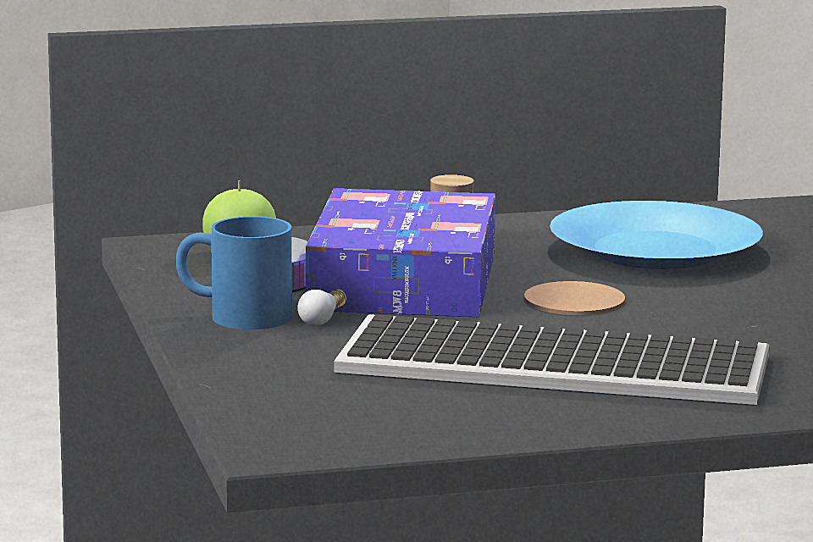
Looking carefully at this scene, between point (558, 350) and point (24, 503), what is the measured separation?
230.3 cm

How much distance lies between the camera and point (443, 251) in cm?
236.0

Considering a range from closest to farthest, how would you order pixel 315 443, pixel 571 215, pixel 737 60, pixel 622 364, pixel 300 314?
pixel 315 443, pixel 622 364, pixel 300 314, pixel 571 215, pixel 737 60

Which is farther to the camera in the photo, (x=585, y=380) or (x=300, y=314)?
(x=300, y=314)

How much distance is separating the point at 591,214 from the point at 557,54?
16.21 inches

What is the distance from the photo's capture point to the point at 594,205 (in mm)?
2662

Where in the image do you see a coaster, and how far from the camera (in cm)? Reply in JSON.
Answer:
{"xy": [574, 298], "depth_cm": 241.9}

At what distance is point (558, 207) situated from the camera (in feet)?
10.06

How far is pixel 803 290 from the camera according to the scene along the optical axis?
2.46 metres

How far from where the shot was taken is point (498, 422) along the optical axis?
6.921 ft

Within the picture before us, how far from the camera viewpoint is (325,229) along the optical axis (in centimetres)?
242.5

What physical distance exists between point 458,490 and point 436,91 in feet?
3.36

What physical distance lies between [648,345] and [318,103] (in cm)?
81.4

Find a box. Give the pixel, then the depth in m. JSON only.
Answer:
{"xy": [404, 251], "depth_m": 2.363}

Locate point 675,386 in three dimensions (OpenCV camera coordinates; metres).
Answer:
(0.222, 0.096, 2.160)

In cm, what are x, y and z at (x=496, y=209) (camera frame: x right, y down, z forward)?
(10.5, -7.2, 304.7)

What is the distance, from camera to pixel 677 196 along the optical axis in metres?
3.10

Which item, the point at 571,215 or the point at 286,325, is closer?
the point at 286,325

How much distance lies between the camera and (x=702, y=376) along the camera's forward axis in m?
2.17
